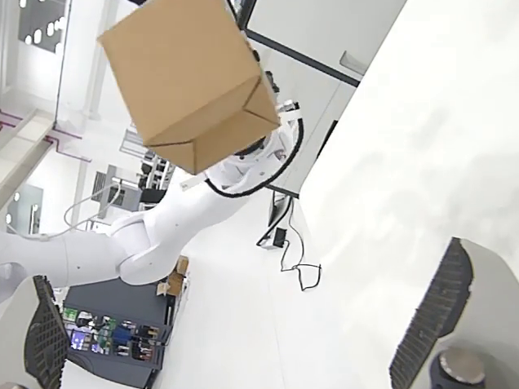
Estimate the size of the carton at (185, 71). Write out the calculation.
Real size ~ 11.2 cm
Opposite edges: (147, 0), (229, 154)
Size in pixels = sqrt((229 - 147)**2 + (154 - 0)**2) = 174 px
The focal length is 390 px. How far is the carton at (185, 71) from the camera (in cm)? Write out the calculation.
Depth = focal length * real size / size in pixels = 390 * 11.2 / 174 = 25.1 cm
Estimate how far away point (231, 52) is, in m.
0.227
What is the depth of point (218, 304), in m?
3.512
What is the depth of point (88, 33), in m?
5.719
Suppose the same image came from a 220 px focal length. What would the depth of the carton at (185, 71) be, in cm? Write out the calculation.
Depth = focal length * real size / size in pixels = 220 * 11.2 / 174 = 14.2 cm
